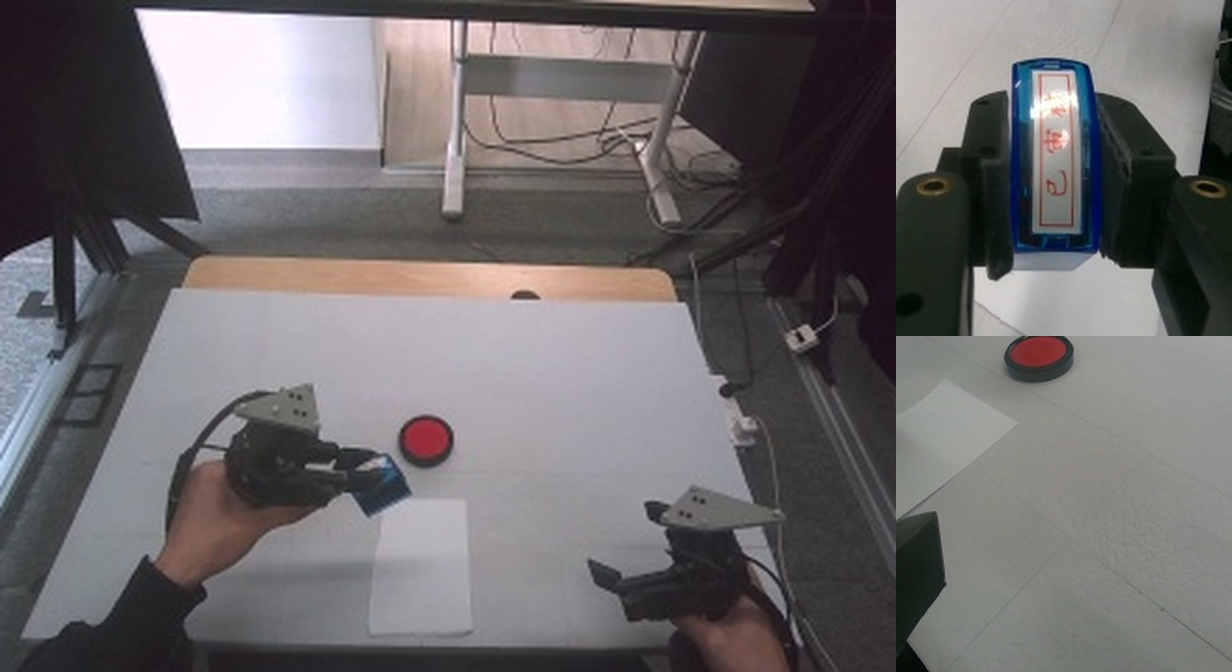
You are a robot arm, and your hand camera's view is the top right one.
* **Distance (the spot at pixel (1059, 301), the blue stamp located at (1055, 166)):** 15.6 centimetres
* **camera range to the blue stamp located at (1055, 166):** 9.9 centimetres
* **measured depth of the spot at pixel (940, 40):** 31.7 centimetres
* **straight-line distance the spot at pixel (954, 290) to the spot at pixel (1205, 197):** 5.0 centimetres
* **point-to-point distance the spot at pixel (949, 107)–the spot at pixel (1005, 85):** 5.0 centimetres
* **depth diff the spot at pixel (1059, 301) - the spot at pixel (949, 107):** -4.9 centimetres
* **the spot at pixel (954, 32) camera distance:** 32.6 centimetres
